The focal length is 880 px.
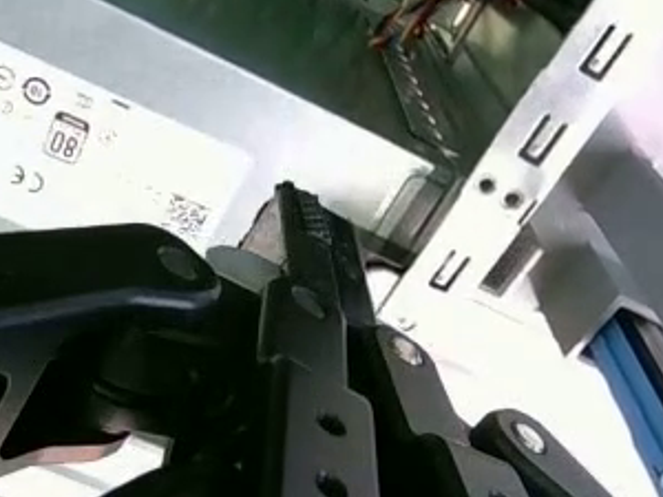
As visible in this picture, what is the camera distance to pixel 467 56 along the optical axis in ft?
0.964

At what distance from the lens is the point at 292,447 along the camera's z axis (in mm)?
86

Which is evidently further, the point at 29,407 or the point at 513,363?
the point at 513,363

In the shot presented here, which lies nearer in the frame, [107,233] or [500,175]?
[107,233]

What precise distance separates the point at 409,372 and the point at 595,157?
0.944ft

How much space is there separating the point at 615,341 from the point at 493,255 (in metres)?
0.182

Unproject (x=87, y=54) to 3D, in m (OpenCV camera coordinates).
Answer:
(-0.056, -0.044, 0.197)

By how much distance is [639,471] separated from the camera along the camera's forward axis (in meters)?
0.479

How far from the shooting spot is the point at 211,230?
0.721 ft

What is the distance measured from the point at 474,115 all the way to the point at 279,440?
0.188 m

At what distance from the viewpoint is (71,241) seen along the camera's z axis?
10.6 cm

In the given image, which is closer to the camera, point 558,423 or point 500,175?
point 500,175

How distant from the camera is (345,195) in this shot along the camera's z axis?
0.217m

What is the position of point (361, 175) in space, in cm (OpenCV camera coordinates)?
(0.7, -1.7, 21.5)

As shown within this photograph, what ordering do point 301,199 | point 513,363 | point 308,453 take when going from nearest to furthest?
point 308,453, point 301,199, point 513,363

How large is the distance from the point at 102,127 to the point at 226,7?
0.058 meters

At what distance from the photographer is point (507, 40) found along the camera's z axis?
0.886 feet

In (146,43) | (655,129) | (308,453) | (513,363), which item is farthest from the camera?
(513,363)

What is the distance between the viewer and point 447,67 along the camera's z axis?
299 mm

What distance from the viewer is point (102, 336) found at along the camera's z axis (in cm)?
10.3

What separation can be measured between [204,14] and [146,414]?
14.2 cm

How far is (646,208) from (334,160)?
0.609ft

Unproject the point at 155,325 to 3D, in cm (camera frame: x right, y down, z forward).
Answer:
(-2.2, 1.0, 10.6)
